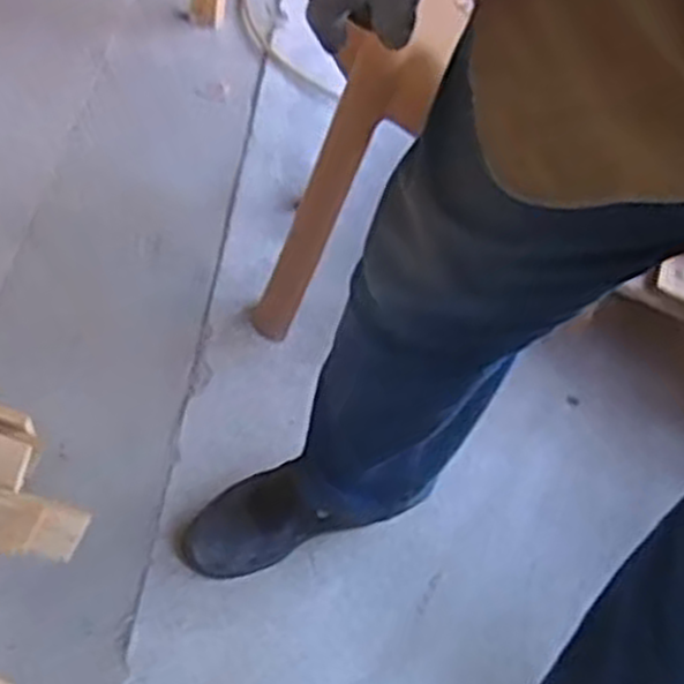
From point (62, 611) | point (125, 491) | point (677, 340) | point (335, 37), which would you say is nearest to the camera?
point (335, 37)

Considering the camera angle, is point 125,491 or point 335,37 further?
point 125,491

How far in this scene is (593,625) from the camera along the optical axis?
901mm

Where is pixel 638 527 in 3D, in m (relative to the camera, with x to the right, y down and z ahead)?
(0.370, 0.238, 1.256)

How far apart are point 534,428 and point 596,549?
183 mm

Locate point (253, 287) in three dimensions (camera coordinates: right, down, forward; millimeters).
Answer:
(-137, -81, 1367)

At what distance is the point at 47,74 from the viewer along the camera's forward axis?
1608 millimetres

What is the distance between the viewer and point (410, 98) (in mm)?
1038

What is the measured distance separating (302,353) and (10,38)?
85.4cm

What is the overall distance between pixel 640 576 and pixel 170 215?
932 mm

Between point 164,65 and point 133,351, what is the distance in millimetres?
702

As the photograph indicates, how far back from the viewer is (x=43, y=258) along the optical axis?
4.449ft

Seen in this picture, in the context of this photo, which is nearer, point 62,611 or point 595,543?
point 62,611

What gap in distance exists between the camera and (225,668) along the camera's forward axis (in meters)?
1.008

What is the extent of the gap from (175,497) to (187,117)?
78.9 cm

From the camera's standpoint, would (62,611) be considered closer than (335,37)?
No

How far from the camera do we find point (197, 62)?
1750 mm

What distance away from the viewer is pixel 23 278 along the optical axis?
1.321 metres

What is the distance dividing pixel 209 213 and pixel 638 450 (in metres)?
0.732

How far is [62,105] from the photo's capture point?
1574 millimetres

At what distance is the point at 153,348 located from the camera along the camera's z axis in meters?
1.302

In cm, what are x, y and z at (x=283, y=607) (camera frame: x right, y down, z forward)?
(-7.2, 30.6, 106.9)

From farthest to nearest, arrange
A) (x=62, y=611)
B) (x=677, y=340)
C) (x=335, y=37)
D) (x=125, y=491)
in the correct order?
(x=677, y=340) > (x=125, y=491) > (x=62, y=611) > (x=335, y=37)
